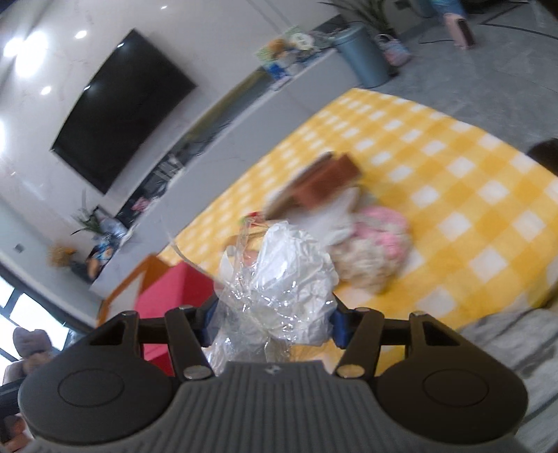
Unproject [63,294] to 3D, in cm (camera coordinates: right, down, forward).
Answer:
(-222.3, 62.7, 201.3)

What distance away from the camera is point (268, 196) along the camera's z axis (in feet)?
1.55

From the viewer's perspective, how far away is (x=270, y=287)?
0.377ft

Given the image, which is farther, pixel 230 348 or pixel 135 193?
pixel 135 193

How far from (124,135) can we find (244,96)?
923 millimetres

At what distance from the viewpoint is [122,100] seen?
4.648 feet

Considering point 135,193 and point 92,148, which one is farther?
point 135,193

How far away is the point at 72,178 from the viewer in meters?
1.75

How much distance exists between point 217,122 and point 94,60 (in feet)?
3.76

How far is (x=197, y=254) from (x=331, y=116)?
40.7 centimetres

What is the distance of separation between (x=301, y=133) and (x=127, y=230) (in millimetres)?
2103

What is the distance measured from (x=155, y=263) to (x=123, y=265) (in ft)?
6.84

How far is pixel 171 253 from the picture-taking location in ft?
2.11

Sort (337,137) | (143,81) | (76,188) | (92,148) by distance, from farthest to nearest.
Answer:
(76,188)
(92,148)
(143,81)
(337,137)

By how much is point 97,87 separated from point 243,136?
3.843 feet

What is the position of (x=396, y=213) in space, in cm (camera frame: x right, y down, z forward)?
(12.6, -2.2, 24.9)

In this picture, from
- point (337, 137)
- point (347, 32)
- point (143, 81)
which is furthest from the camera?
point (143, 81)

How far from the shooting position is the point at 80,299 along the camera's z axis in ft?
7.13

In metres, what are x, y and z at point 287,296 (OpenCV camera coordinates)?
(0.005, 0.027, 0.112)

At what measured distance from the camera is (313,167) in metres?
0.28

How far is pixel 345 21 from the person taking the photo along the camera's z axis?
1.38 m

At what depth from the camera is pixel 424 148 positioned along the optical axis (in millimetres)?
279

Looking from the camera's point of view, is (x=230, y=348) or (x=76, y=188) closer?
(x=230, y=348)
